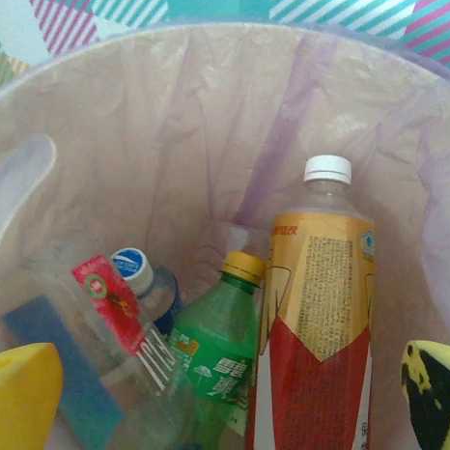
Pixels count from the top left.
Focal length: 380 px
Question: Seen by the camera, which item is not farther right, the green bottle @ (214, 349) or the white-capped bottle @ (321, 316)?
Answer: The green bottle

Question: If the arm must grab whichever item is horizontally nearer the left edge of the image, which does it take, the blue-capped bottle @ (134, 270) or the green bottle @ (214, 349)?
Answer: The blue-capped bottle

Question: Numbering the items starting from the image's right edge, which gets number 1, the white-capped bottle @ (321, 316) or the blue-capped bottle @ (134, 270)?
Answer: The white-capped bottle

